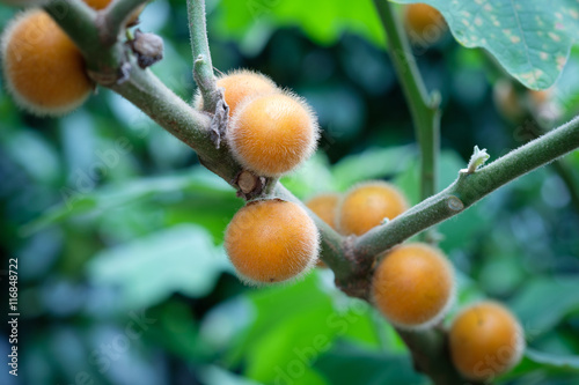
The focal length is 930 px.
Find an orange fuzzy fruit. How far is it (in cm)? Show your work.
Location: (271, 242)
Edges: (225, 244), (317, 239)
Apparent size = sqrt((317 - 225)^2 + (244 - 239)^2) = 92 px
Actual size: about 2.6 cm
Distance = focal length * actual size / apparent size = 930 * 2.6 / 92 = 26.3 cm
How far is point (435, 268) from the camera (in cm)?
29.9
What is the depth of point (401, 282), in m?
0.290
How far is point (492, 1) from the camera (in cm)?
29.8
